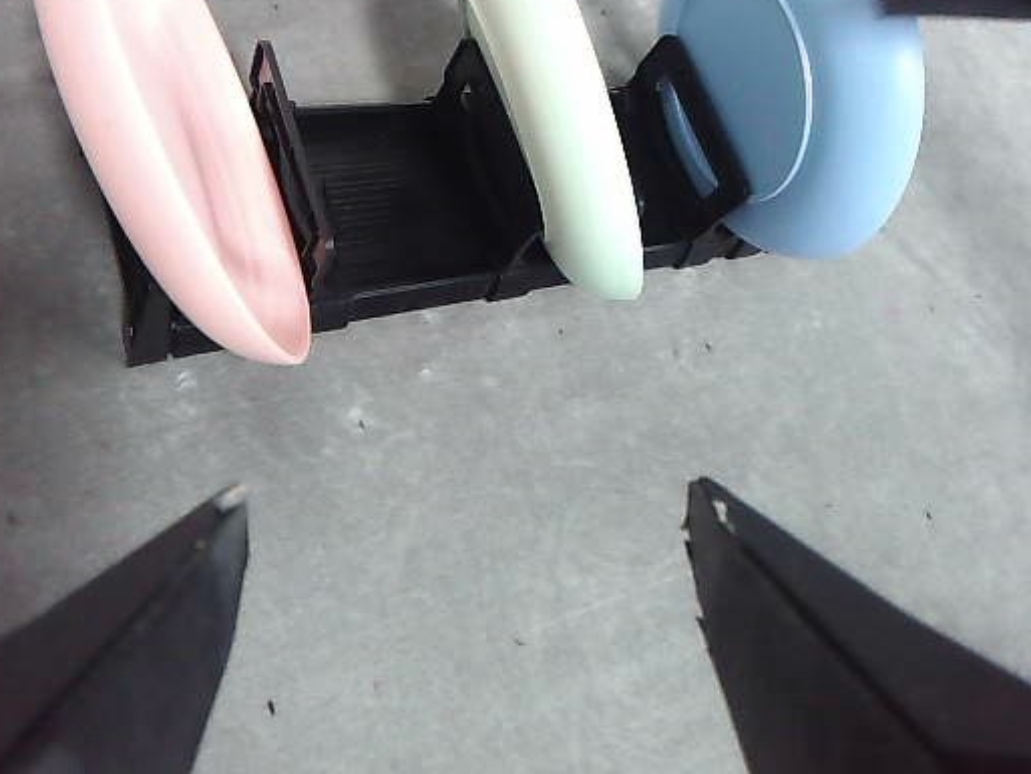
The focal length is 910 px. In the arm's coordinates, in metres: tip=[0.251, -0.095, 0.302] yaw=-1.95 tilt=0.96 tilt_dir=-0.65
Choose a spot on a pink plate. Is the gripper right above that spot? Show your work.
Pink plate: at (224, 202)
Spot straight below the gripper: (211, 742)
Offset right in the picture: about -0.032 m
Offset up in the picture: about 0.198 m
Picture right, in the arm's axes = (cos(yaw), sin(yaw)) = (cos(-1.95), sin(-1.95)) = (-0.370, -0.929)
Picture up, in the arm's axes = (-sin(yaw), cos(yaw)) = (0.929, -0.370)
Move = offset right * picture right + offset up * picture up = -0.032 * (-0.370, -0.929) + 0.198 * (0.929, -0.370) = (0.196, -0.044) m
Target = tip + move = (0.251, -0.095) + (0.196, -0.044) = (0.447, -0.139) m
Distance to move = sqrt(0.196^2 + (-0.044)^2) = 0.201 m
Lined up (within 0.02 m)? 0.201 >= 0.02, so no
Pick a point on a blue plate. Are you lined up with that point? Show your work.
Blue plate: at (812, 79)
Spot straight below the gripper: (211, 742)
Offset right in the picture: about 0.207 m
Offset up in the picture: about 0.258 m
Picture right, in the arm's axes = (cos(yaw), sin(yaw)) = (cos(-1.95), sin(-1.95)) = (-0.370, -0.929)
Picture up, in the arm's axes = (-sin(yaw), cos(yaw)) = (0.929, -0.370)
Move = offset right * picture right + offset up * picture up = 0.207 * (-0.370, -0.929) + 0.258 * (0.929, -0.370) = (0.163, -0.288) m
Target = tip + move = (0.251, -0.095) + (0.163, -0.288) = (0.414, -0.383) m
Distance to move = sqrt(0.163^2 + (-0.288)^2) = 0.331 m
Lined up (within 0.02 m)? 0.331 >= 0.02, so no
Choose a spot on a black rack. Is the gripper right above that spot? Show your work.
Black rack: at (410, 202)
Spot straight below the gripper: (211, 742)
Offset right in the picture: about 0.064 m
Offset up in the picture: about 0.258 m
Picture right, in the arm's axes = (cos(yaw), sin(yaw)) = (cos(-1.95), sin(-1.95)) = (-0.370, -0.929)
Picture up, in the arm's axes = (-sin(yaw), cos(yaw)) = (0.929, -0.370)
Move = offset right * picture right + offset up * picture up = 0.064 * (-0.370, -0.929) + 0.258 * (0.929, -0.370) = (0.216, -0.155) m
Target = tip + move = (0.251, -0.095) + (0.216, -0.155) = (0.467, -0.250) m
Distance to move = sqrt(0.216^2 + (-0.155)^2) = 0.266 m
Lined up (within 0.02 m)? 0.266 >= 0.02, so no
